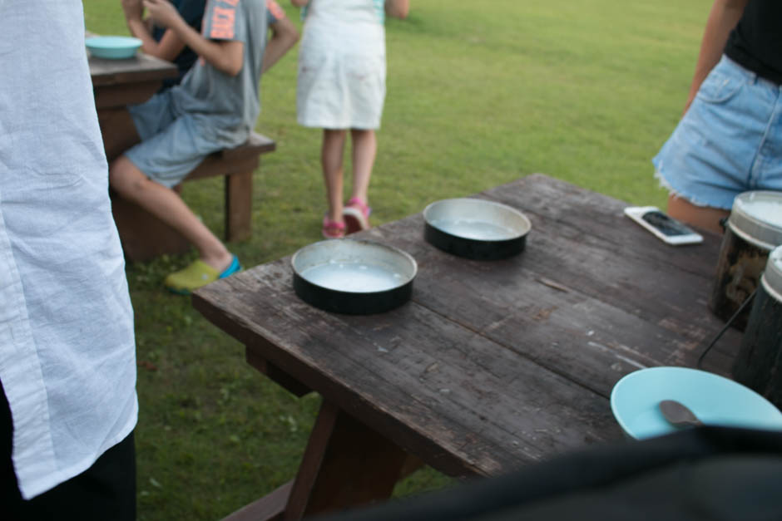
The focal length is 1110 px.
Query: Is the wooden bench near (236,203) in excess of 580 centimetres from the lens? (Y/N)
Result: N
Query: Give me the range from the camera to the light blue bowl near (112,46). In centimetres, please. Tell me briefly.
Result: Around 297 centimetres.
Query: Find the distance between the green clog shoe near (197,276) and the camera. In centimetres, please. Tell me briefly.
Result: 308 centimetres from the camera.
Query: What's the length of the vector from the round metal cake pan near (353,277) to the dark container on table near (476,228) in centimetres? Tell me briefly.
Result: Just about 31 centimetres.
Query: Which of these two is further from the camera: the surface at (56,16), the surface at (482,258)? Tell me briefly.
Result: The surface at (482,258), by depth.
